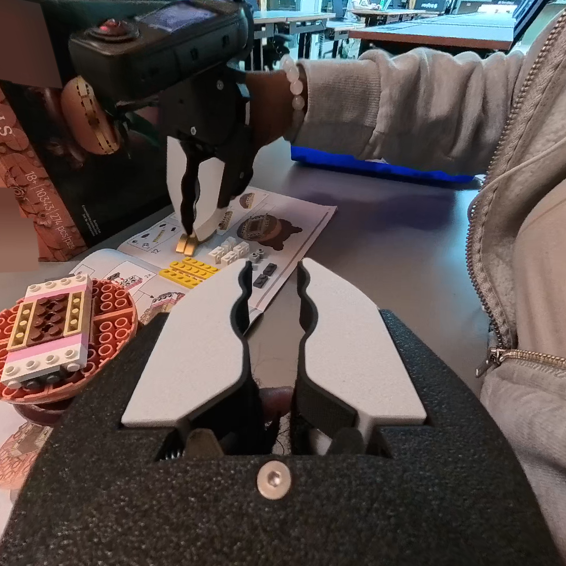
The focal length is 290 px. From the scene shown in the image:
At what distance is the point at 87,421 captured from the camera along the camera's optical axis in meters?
0.062

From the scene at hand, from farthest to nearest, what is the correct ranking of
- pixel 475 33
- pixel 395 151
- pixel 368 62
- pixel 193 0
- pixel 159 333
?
1. pixel 475 33
2. pixel 395 151
3. pixel 368 62
4. pixel 193 0
5. pixel 159 333

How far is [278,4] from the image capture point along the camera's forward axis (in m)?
4.530

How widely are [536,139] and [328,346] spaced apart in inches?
7.37

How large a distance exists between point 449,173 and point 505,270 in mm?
176

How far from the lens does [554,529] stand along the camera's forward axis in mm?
126

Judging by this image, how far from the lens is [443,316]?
250mm

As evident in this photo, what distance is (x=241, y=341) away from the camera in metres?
0.083

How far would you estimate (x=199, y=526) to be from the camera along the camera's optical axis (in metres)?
0.044

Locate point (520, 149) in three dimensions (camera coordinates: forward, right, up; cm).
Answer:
(17.3, 14.0, 7.9)

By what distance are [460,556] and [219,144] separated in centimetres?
24.7

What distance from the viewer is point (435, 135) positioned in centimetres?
27.9

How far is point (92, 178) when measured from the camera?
0.268 meters

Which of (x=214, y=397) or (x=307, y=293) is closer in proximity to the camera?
(x=214, y=397)

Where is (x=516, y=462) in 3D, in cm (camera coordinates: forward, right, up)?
(5.7, 4.5, -3.4)

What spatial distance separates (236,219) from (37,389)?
0.256 metres

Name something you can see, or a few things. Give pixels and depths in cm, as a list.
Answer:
- desk [395,254]: 31.0 cm

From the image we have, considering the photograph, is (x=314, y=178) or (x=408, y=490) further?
(x=314, y=178)
